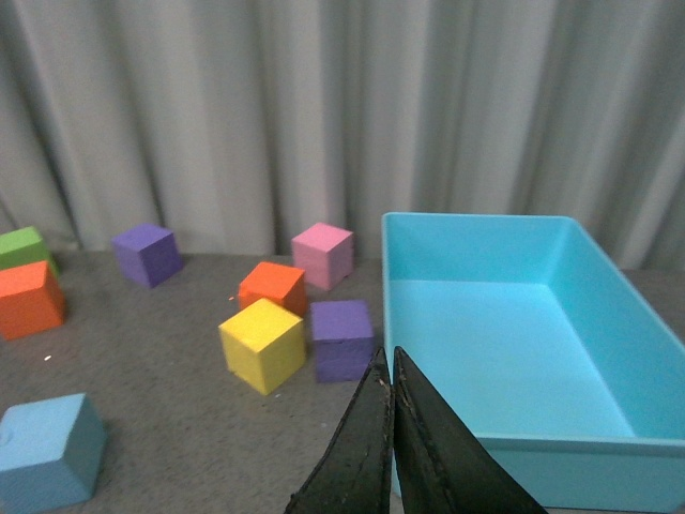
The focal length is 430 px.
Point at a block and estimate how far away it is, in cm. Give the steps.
Location: (262, 337)
Edge pixels: (238, 313), (291, 373)
Size in pixels = sqrt((291 - 238)**2 + (373 - 313)**2) = 80 px
Physical size ~ 8.3 cm
Depth = focal length * physical size / size in pixels = 430 * 8.3 / 80 = 44.6 cm
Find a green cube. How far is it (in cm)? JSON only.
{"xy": [23, 246], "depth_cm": 57.2}
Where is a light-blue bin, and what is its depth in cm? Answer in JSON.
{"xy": [533, 336], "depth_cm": 50.1}
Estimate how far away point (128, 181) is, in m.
0.605
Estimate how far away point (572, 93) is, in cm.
57.1
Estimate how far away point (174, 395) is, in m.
0.431
